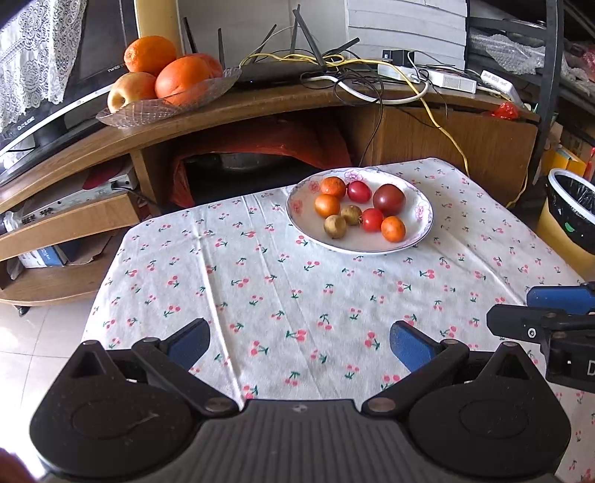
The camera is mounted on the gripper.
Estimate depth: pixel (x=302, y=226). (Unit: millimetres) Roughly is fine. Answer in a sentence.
The distance from the camera to pixel (x=302, y=226) comes out to 319mm.
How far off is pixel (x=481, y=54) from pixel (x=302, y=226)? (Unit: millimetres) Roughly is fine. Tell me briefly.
Going straight from pixel (x=302, y=226) to pixel (x=481, y=54) covers 833mm.
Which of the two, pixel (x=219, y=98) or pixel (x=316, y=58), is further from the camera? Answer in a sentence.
Between pixel (x=219, y=98) and pixel (x=316, y=58), the object deeper in the scene is pixel (x=316, y=58).
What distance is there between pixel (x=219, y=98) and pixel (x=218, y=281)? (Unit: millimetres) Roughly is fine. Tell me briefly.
Between pixel (x=219, y=98) and pixel (x=218, y=281), the distance is 303mm.
